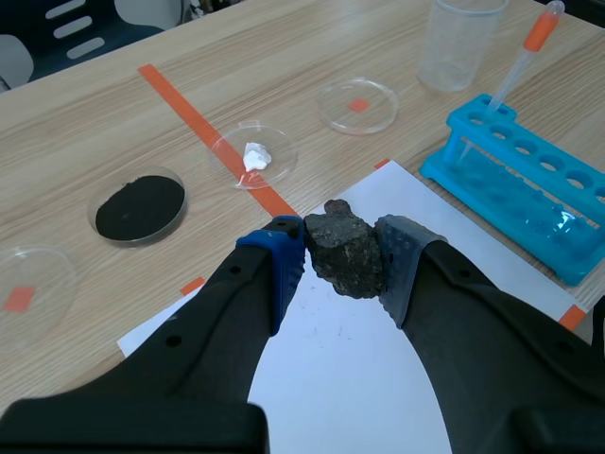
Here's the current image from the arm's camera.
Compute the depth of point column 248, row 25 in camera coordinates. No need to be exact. 53 cm.
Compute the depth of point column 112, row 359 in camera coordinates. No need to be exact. 27 cm.
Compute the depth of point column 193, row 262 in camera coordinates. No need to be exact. 32 cm.
